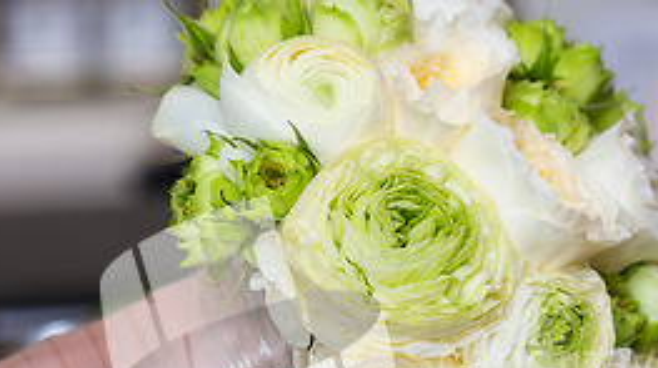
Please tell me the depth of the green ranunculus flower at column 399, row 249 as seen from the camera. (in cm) 61.7 cm.
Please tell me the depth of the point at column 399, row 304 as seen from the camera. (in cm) 61.8 cm.
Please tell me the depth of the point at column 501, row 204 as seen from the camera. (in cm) 63.2 cm.
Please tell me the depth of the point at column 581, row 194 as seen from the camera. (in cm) 64.4 cm.
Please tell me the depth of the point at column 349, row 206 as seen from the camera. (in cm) 62.1 cm.
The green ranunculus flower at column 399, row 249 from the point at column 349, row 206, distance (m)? 0.017 m.
